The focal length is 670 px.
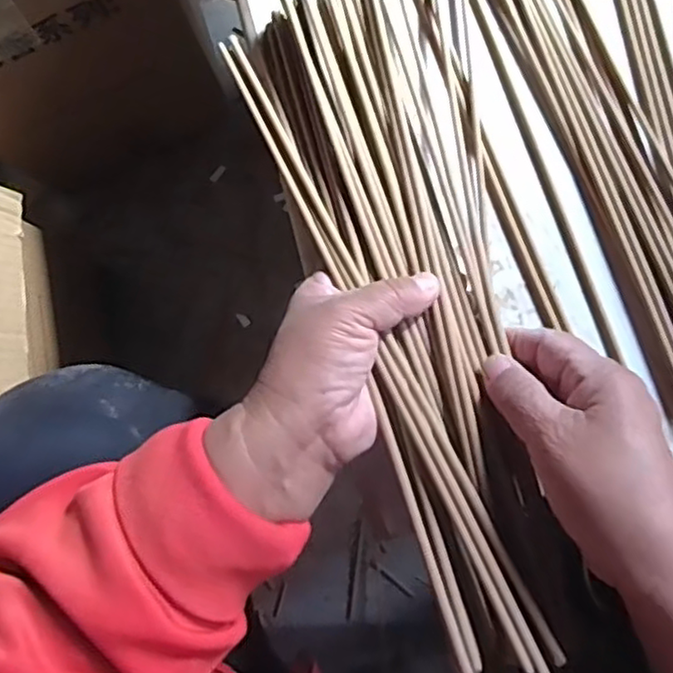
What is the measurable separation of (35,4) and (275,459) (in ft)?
1.465

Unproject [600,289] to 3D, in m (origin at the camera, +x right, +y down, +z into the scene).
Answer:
(0.147, -0.031, 0.373)

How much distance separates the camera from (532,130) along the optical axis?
379 mm

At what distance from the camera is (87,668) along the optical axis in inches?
12.12

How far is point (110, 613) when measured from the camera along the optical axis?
296mm

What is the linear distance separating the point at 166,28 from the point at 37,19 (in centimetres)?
12.9

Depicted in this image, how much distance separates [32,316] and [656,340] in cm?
52.1

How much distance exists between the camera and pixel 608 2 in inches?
15.26

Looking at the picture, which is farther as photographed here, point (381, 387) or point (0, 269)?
point (0, 269)

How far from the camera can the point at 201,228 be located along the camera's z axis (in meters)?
0.832

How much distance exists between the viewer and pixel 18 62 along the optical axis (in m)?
0.567

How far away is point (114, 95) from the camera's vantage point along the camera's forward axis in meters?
0.681

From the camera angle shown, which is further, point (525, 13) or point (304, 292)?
point (525, 13)

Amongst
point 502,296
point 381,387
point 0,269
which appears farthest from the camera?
point 0,269

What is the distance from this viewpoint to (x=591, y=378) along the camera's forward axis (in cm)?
29.6

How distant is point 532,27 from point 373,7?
0.101m

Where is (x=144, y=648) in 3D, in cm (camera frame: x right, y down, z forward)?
(-7.7, 11.8, 30.1)

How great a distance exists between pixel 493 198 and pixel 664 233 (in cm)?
9.6

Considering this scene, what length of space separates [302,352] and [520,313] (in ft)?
0.447

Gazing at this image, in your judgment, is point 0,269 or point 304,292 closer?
point 304,292

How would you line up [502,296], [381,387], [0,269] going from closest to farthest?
[381,387]
[502,296]
[0,269]

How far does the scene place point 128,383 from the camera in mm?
409

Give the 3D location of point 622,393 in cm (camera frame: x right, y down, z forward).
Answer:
(12.0, 1.9, 29.0)
